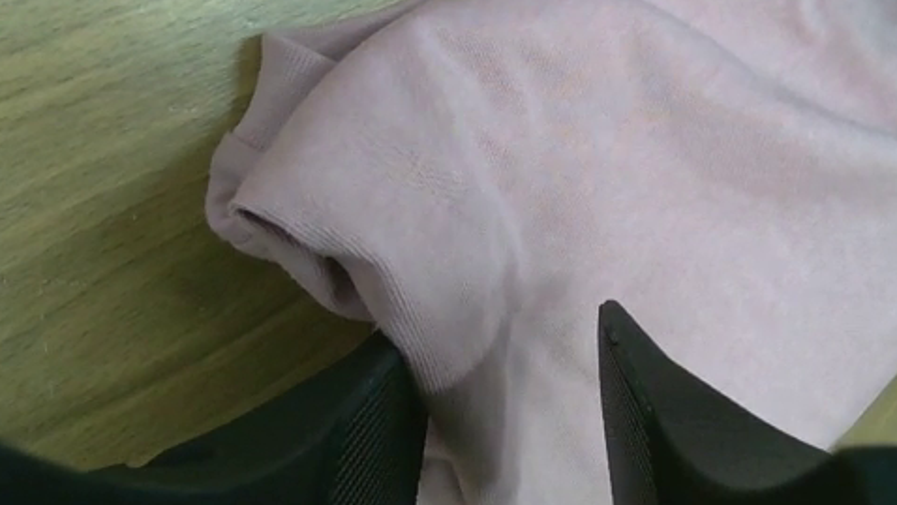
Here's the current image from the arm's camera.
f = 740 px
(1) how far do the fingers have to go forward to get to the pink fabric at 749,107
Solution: Approx. 6.8 centimetres.
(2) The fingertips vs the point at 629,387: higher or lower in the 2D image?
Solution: In the 2D image, the fingertips appear higher than the point at 629,387.
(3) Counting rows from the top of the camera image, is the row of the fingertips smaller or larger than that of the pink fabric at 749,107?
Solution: The row number is larger for the fingertips.
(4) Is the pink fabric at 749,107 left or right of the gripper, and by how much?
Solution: Something like 6.1 centimetres to the right.
